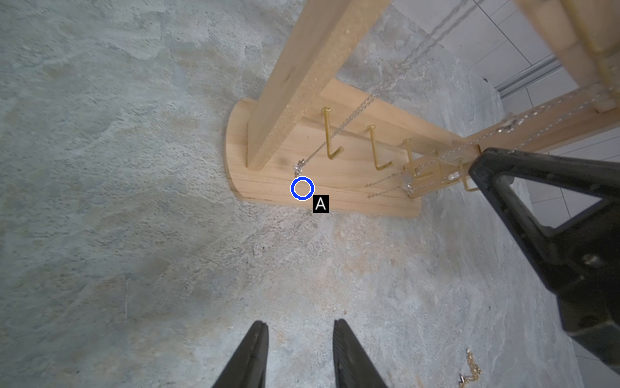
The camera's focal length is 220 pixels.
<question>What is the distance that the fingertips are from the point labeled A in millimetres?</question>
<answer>The fingertips are 127 mm from the point labeled A.</answer>
